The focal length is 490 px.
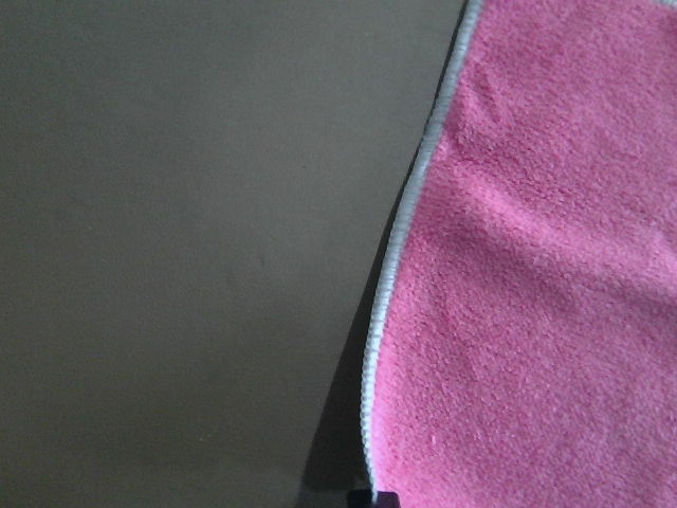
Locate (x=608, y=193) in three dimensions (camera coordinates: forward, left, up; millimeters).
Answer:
(198, -109, 26)

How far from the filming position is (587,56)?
204 mm

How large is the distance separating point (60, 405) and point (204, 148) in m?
0.105

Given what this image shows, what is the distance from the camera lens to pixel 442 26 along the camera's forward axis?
0.662ft

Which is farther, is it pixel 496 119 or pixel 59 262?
pixel 496 119

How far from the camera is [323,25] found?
19.6cm

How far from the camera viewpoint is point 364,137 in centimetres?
19.3

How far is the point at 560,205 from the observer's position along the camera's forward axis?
0.195 m

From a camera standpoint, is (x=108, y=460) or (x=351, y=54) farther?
(x=351, y=54)

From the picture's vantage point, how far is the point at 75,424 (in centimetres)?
17.1

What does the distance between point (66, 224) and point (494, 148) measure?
165 mm

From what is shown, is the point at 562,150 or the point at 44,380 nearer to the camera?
the point at 44,380

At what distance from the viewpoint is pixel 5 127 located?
0.586 feet

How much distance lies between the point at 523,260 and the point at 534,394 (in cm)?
5.1

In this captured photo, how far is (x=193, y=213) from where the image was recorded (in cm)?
18.3

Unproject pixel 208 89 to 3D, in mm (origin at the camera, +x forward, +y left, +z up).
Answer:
(188, 50, 64)

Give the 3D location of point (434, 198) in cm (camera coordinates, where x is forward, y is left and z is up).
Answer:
(18.9, -3.7, 2.3)

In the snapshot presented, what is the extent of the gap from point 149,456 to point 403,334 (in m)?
0.100

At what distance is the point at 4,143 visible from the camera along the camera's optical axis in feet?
0.584

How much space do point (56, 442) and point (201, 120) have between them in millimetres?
126

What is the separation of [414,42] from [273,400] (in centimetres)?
15.1
